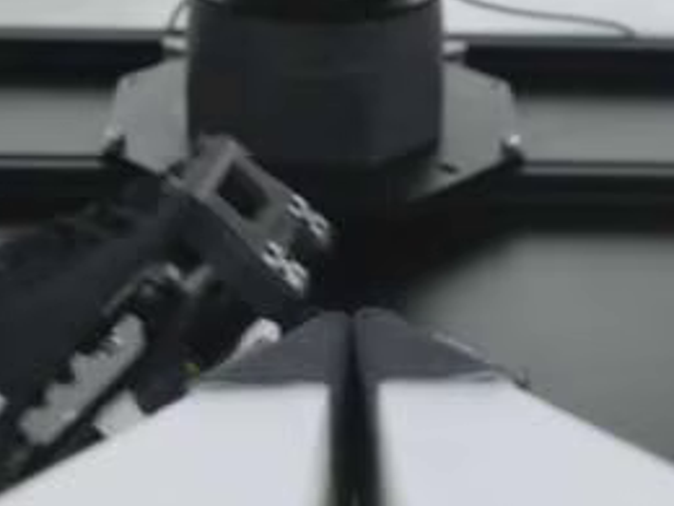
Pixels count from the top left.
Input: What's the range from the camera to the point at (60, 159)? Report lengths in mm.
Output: Around 777 millimetres
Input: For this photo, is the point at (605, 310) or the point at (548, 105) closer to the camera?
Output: The point at (605, 310)
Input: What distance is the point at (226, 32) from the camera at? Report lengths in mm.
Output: Around 744 millimetres
